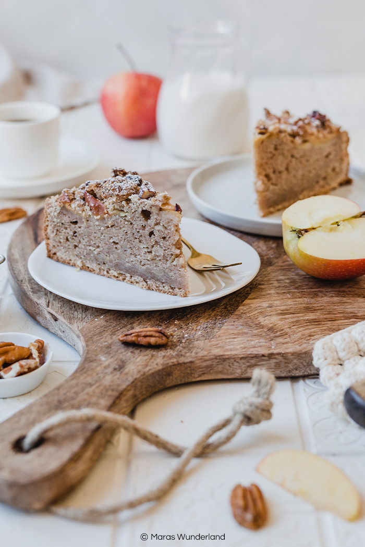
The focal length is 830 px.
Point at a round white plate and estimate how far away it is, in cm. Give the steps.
Location: (151, 298)
Edge pixels: (39, 284), (259, 262)
Size in pixels = √((259 - 39)² + (284 - 262)²) = 221 px
Real size ≈ 16.3 cm
Distance from the camera = focal length × real size / size in pixels = 830 × 16.3 / 221 = 61.2 cm
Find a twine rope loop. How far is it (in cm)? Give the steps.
Location: (201, 447)
Edge pixels: (24, 449), (271, 406)
Size in pixels = √((271 - 24)² + (449 - 406)²) = 251 px
Real size ≈ 14.7 cm
Distance from the camera = focal length × real size / size in pixels = 830 × 14.7 / 251 = 48.6 cm
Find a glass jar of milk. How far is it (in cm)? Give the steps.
Location: (204, 94)
Edge pixels: (198, 159), (209, 25)
Size in pixels = √((209 - 198)² + (159 - 25)²) = 134 px
Real size ≈ 14.0 cm
Distance from the camera = focal length × real size / size in pixels = 830 × 14.0 / 134 = 86.7 cm
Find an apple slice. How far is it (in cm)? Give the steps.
Location: (312, 481)
Edge pixels: (266, 456), (360, 506)
Size in pixels = √((360 - 266)² + (506 - 456)²) = 106 px
Real size ≈ 6.1 cm
Distance from the camera = focal length × real size / size in pixels = 830 × 6.1 / 106 = 47.8 cm
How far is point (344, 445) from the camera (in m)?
0.50
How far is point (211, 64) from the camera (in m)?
0.86
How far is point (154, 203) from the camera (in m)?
0.59
